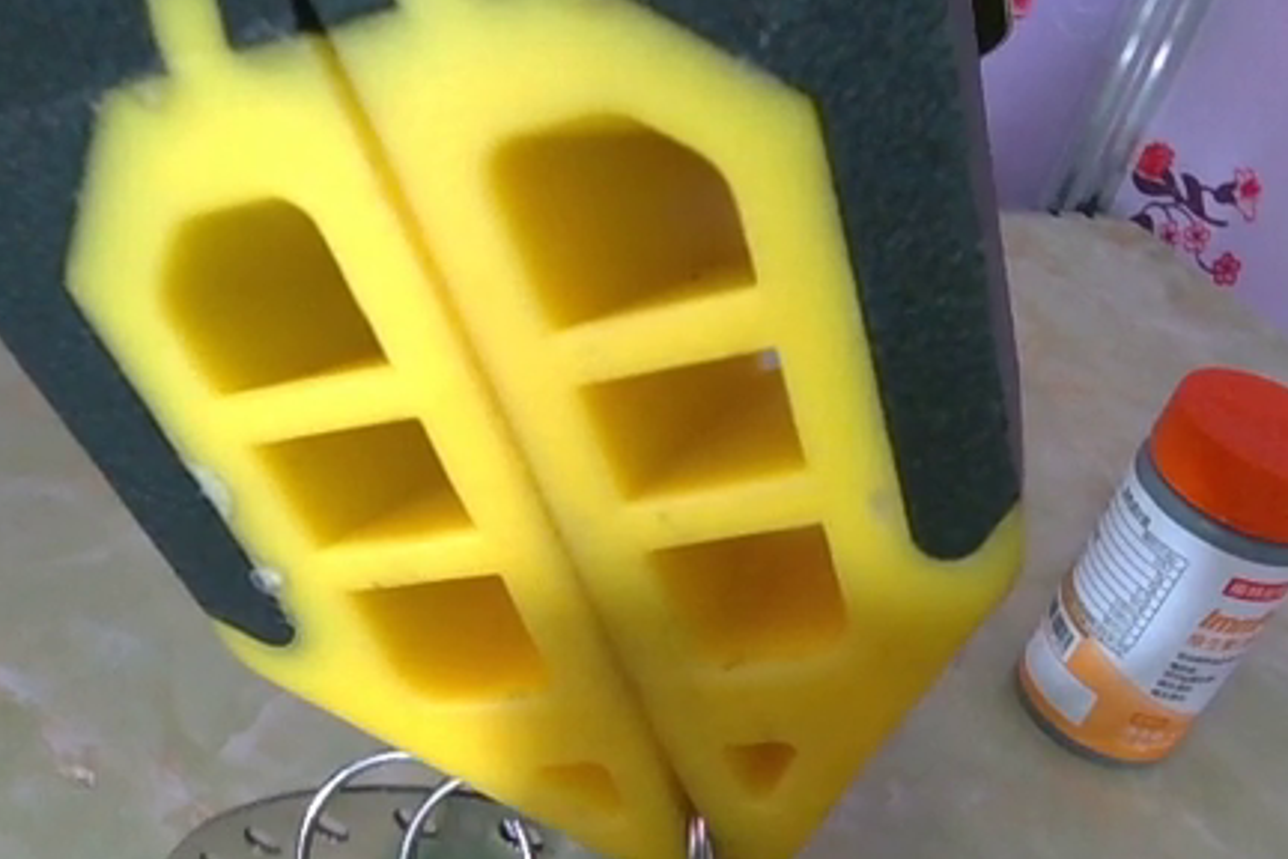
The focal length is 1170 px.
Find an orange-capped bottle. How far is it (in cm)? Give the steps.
Pixel: (1250, 472)
Endpoints: (1103, 515), (1264, 623)
Size in pixels = sqrt((1264 - 1103)^2 + (623 - 515)^2) = 194 px
Real size: about 4.9 cm
Depth = focal length * real size / size in pixels = 1170 * 4.9 / 194 = 29.6 cm
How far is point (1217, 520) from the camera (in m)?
0.286
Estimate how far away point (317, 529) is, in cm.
6.7
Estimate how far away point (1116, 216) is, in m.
0.774
